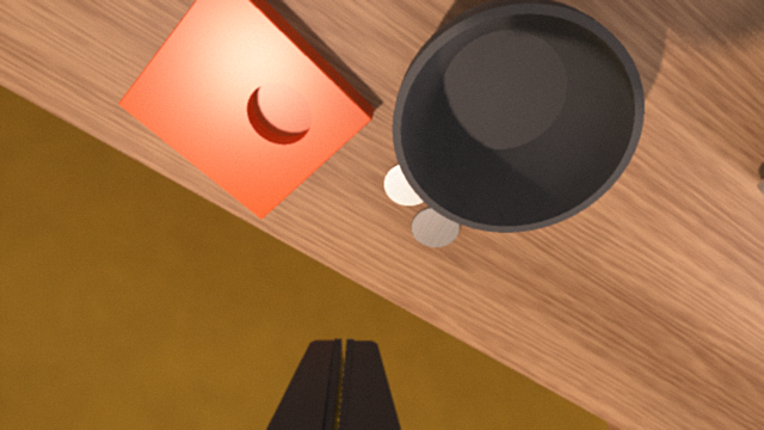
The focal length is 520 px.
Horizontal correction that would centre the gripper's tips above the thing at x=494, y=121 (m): 0.05 m
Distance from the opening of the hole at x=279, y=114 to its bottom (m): 0.01 m
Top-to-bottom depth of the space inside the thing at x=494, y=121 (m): 0.04 m
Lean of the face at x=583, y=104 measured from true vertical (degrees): 37 degrees
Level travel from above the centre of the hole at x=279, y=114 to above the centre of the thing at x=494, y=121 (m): 0.10 m
